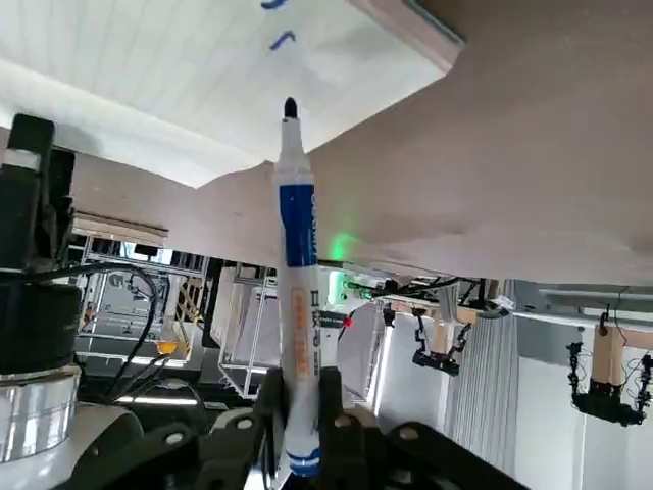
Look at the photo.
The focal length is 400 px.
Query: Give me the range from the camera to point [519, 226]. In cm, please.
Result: Approx. 34.3 cm.
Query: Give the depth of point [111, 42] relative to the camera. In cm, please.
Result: Approx. 14.3 cm.
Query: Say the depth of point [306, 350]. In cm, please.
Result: Approx. 13.3 cm.
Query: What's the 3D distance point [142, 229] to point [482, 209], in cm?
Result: Approx. 67.7 cm.
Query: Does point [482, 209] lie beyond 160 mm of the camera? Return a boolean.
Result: True
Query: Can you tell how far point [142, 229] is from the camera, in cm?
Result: Approx. 78.1 cm.
